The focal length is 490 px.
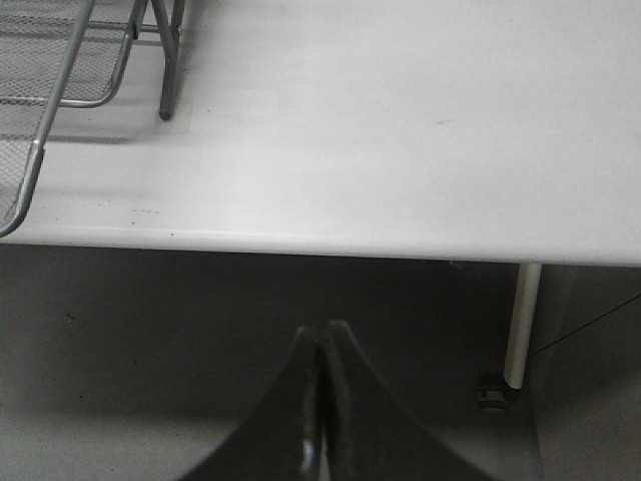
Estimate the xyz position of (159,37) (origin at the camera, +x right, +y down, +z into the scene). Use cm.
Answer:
(-14.9, -18.1, 47.0)

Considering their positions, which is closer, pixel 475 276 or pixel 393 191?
pixel 393 191

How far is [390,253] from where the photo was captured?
15.15 inches

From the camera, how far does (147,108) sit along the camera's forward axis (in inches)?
17.09

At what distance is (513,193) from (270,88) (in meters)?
0.230

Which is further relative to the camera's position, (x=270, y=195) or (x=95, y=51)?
(x=95, y=51)

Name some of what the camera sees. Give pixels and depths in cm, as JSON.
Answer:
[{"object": "table leg", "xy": [521, 321], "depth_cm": 94.1}]

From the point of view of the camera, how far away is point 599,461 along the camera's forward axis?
2.295ft

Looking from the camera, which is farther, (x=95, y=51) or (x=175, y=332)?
(x=175, y=332)

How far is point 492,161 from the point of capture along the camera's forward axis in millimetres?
420

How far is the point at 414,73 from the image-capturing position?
0.462 m

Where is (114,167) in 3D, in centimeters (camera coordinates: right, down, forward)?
(-16.6, -5.0, 40.6)

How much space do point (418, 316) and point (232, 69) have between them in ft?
2.652

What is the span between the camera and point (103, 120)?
0.426 metres

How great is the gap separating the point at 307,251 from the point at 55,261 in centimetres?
99.2

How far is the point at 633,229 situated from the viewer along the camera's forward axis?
397mm

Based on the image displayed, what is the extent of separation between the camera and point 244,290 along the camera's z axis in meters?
1.141
